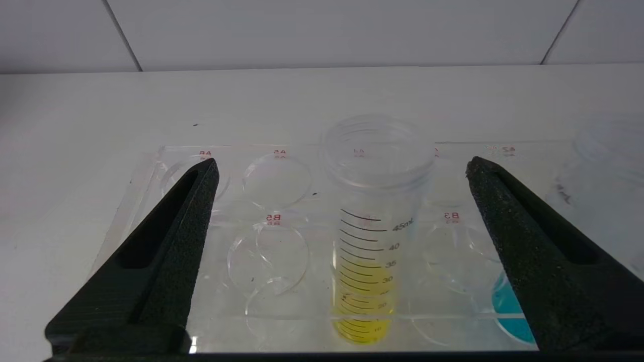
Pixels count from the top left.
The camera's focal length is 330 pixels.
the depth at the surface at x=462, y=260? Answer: 19.8 centimetres
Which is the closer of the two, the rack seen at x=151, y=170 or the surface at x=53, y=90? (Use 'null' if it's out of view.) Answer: the rack seen at x=151, y=170
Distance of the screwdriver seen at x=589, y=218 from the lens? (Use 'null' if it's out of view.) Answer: null
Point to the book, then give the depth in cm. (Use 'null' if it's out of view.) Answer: null
